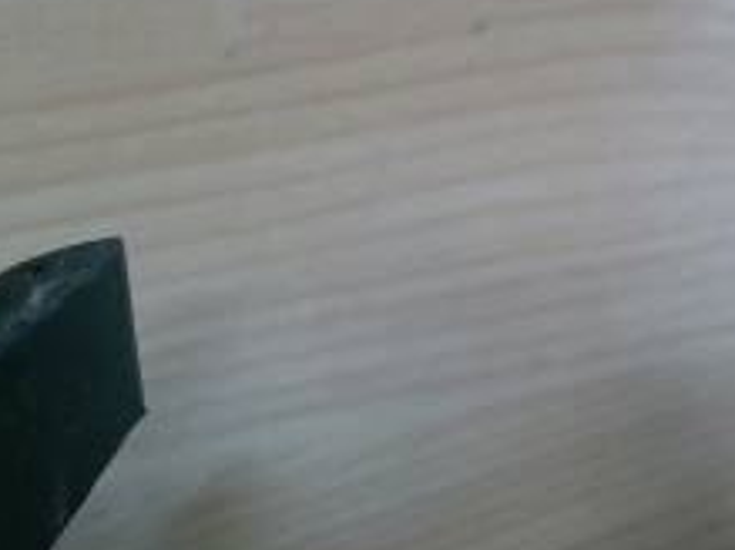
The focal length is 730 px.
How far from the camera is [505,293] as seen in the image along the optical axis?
4.91 inches

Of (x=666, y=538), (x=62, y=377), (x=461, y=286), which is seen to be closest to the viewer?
(x=62, y=377)

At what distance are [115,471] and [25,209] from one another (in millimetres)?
56

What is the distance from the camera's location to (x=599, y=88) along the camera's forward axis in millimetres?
147

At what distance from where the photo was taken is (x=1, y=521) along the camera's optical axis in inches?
2.68

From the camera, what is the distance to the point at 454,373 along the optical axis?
0.118 meters

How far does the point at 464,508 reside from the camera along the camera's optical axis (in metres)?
0.107

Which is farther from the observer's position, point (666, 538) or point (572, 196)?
point (572, 196)

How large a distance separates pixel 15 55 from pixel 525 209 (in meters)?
0.115

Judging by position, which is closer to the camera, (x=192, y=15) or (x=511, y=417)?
(x=511, y=417)

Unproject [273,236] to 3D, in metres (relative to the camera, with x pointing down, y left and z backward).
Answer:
(-0.007, 0.017, -0.134)

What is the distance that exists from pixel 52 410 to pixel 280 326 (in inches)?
2.07

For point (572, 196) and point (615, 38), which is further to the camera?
point (615, 38)

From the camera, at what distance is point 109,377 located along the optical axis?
8.5 centimetres

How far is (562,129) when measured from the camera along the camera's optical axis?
0.467 feet

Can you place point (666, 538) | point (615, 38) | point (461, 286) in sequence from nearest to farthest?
point (666, 538) < point (461, 286) < point (615, 38)

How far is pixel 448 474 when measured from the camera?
0.110 metres

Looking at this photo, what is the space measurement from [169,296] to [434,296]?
0.149 ft

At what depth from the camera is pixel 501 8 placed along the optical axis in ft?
0.532

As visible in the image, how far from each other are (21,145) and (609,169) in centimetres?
11.5

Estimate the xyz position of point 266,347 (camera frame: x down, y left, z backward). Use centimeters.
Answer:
(1.2, 1.6, -12.2)

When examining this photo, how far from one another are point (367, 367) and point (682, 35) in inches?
4.09

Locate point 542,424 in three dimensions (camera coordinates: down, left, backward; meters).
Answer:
(0.023, -0.027, -0.112)
